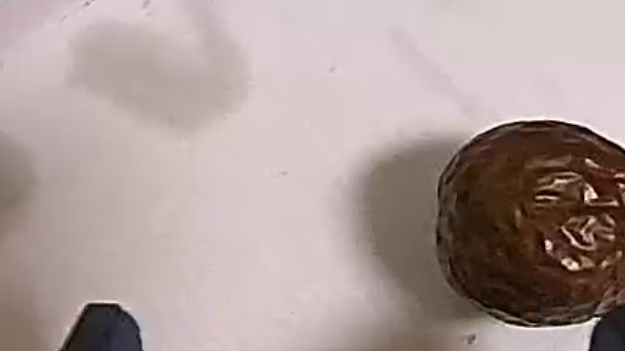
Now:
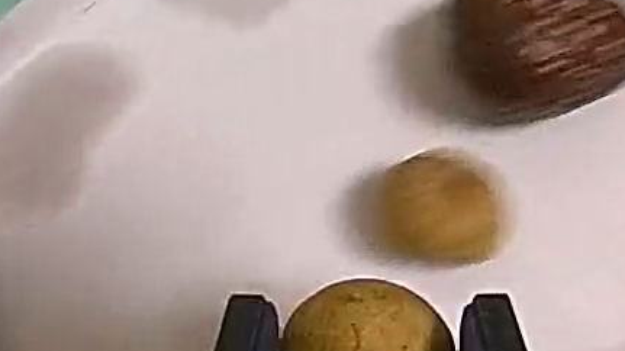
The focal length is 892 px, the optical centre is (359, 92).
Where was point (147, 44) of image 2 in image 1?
[50, 136]
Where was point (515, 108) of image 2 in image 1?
[521, 305]
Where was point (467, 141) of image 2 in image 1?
[447, 326]
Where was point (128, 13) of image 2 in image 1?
[28, 92]
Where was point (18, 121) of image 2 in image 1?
out of view
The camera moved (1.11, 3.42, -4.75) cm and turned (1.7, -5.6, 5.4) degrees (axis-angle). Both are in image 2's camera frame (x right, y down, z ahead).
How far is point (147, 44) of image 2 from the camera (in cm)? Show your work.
In image 1: (50, 136)
Lens distortion: too large to triangulate
Depth: about 24.5 cm
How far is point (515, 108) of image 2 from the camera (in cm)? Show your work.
In image 1: (521, 305)
Lens distortion: too large to triangulate
Depth: about 18.7 cm
